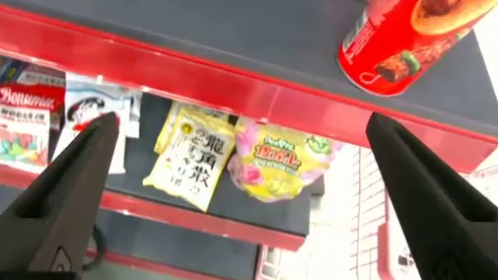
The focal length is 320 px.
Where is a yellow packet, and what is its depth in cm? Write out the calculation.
Pixel: (191, 161)
Edge pixels: (175, 195), (209, 116)
Span in pixels = √((209 - 175)² + (195 - 116)²) = 86 px
Physical span ≈ 18.2 cm
Distance = focal length · physical span / span in pixels = 320 · 18.2 / 86 = 67.7 cm
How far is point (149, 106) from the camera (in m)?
0.705
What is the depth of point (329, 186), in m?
1.218
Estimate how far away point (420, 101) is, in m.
0.271
